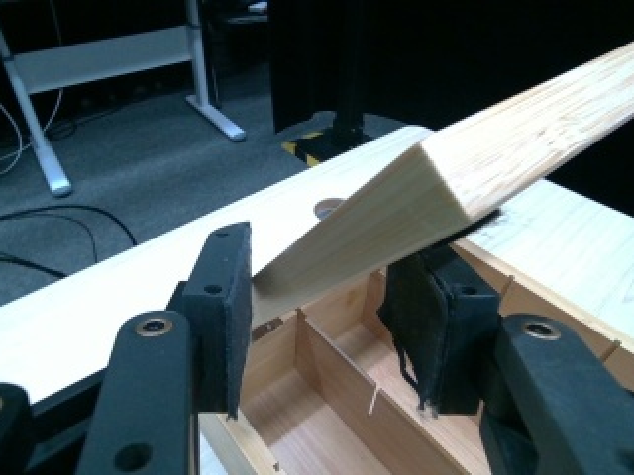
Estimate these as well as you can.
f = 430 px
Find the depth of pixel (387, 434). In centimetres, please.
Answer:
25.7 centimeters
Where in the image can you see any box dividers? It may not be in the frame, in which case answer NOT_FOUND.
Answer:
(329, 365)
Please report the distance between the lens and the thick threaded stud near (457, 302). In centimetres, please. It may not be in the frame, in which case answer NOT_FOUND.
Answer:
NOT_FOUND
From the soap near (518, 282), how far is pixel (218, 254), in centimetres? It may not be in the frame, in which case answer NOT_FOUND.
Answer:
NOT_FOUND
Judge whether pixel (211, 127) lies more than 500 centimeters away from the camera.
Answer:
no
